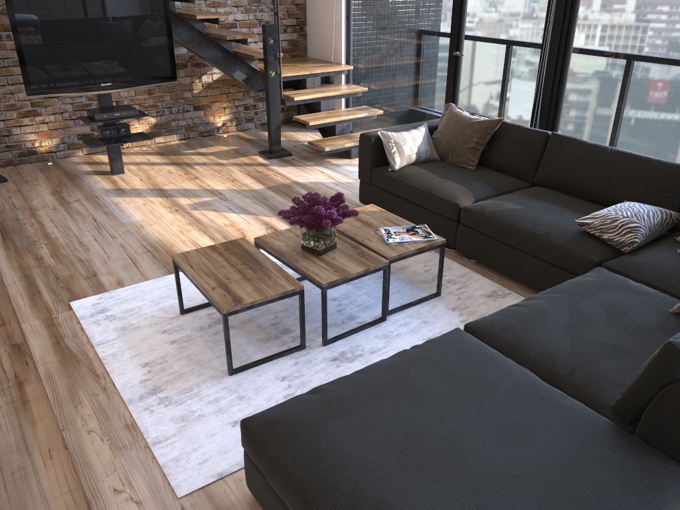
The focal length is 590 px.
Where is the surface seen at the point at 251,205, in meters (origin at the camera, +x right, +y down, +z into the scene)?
(-0.69, -0.46, 4.60)

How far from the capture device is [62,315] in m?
3.15

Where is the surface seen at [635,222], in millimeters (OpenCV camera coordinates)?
(1518, -215, 3022)

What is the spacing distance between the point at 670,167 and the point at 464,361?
2002mm

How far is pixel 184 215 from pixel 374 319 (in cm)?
200

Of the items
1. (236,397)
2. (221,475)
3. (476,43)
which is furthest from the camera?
(476,43)

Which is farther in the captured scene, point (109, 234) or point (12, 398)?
point (109, 234)

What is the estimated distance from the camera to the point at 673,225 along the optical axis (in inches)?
126

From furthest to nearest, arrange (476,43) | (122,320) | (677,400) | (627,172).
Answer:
(476,43)
(627,172)
(122,320)
(677,400)

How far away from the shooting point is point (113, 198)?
4.73 m

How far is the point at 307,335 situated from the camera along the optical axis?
2.97 m

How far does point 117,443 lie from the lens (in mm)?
2299

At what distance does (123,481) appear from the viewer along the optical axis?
83.8 inches

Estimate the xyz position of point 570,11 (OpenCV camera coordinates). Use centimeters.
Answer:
(160, -175, 409)

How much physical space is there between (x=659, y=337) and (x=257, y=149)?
4.50m

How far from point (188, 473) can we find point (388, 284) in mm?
1367

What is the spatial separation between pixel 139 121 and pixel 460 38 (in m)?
3.27

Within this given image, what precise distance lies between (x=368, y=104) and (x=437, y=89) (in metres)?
1.06

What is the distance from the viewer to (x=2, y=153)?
541 centimetres

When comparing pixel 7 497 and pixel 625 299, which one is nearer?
pixel 7 497

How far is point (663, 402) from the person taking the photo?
1764mm

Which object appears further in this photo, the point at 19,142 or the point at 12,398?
the point at 19,142

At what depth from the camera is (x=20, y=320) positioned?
3099 millimetres
